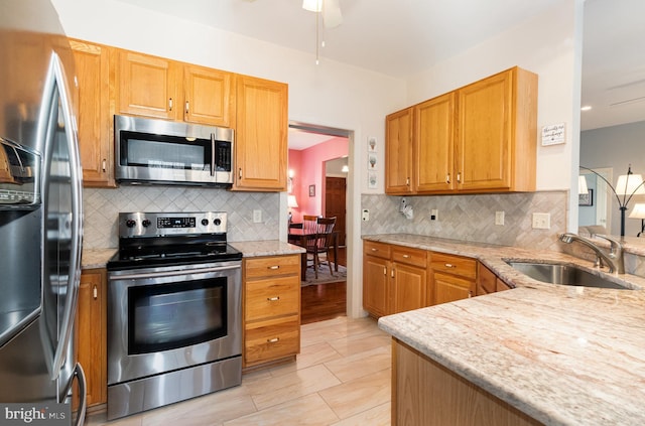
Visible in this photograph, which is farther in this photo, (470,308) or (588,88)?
(588,88)

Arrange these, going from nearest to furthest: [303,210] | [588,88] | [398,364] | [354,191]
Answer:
[398,364], [354,191], [588,88], [303,210]

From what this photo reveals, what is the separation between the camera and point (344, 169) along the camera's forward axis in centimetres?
777

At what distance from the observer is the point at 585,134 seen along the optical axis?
5.96m

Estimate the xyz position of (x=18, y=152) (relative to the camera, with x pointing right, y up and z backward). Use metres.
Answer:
(-0.72, 0.14, -0.70)

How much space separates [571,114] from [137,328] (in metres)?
3.27

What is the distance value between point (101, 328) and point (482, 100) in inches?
122

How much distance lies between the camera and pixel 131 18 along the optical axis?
2311 mm

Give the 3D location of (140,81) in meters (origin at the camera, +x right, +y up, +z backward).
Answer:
(-1.25, 0.91, -2.05)

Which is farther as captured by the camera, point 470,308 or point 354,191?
point 354,191

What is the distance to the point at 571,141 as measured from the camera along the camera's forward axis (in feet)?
7.20

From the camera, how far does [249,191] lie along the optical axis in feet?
8.74

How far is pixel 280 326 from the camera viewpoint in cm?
223

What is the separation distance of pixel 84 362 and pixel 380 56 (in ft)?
11.2

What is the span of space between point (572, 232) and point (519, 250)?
0.36m

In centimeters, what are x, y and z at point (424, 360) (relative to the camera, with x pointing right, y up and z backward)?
(29, -42, -85)

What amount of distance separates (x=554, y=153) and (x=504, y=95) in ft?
1.93

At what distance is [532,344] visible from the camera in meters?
0.75

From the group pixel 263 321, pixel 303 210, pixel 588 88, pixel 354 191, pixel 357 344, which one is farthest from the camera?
pixel 303 210

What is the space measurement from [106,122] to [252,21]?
4.63 ft

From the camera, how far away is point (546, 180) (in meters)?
2.33

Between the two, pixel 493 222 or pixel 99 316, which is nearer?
pixel 99 316

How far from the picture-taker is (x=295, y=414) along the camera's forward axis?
5.84 ft
